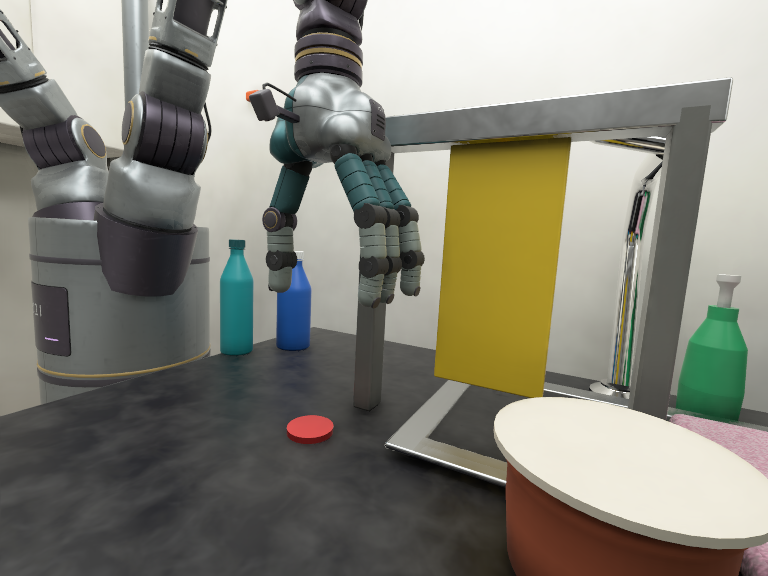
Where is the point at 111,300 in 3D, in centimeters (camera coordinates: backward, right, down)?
(-75.3, -54.9, 2.5)

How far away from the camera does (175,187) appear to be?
75.4 cm

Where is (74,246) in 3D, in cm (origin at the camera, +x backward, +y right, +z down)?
(-72.5, -60.1, -8.1)

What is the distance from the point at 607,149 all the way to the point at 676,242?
499 millimetres

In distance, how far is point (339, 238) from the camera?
109.3 centimetres

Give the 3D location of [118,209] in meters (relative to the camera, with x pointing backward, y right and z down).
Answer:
(-0.716, -0.509, -0.151)

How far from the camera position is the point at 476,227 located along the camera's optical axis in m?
0.474

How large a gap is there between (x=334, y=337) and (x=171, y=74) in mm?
644

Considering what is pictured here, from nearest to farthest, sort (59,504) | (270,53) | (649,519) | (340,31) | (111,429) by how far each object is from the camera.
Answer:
(649,519) < (59,504) < (340,31) < (111,429) < (270,53)

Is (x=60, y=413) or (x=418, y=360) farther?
(x=418, y=360)

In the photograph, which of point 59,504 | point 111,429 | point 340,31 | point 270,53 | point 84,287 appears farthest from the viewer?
point 270,53

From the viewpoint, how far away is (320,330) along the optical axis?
1.028m

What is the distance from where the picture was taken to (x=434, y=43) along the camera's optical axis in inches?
36.08

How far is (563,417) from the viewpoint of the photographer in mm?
313

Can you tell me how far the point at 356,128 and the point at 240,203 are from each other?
977 millimetres

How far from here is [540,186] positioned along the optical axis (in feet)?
1.429

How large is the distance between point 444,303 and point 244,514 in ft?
1.058

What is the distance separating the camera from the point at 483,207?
46.8cm

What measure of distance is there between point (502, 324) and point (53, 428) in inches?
22.66

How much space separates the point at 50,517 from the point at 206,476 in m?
0.123

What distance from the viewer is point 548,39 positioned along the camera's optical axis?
2.636ft

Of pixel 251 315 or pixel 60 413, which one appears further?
pixel 251 315

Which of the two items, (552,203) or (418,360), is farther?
(418,360)
